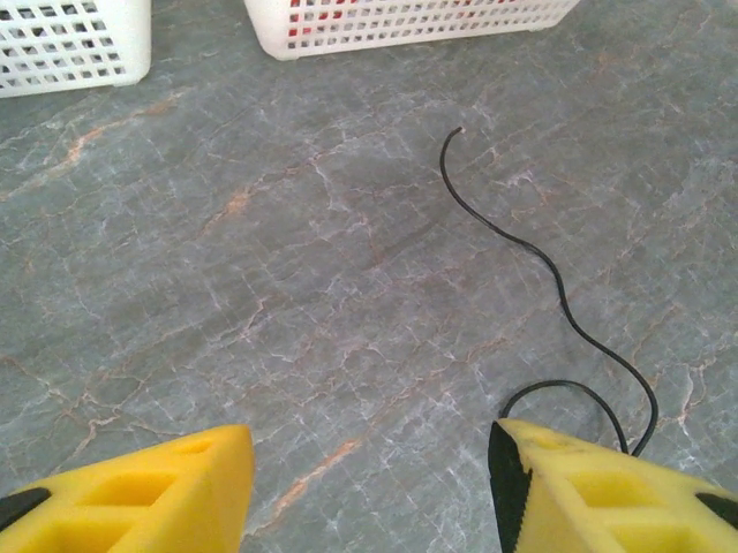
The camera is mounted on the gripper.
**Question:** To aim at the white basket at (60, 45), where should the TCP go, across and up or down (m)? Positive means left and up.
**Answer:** [0.187, 0.080]

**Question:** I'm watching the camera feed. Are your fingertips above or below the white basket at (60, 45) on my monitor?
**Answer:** below

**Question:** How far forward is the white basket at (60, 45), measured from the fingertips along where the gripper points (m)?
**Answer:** 0.232

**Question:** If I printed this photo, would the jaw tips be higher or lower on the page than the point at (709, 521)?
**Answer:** higher

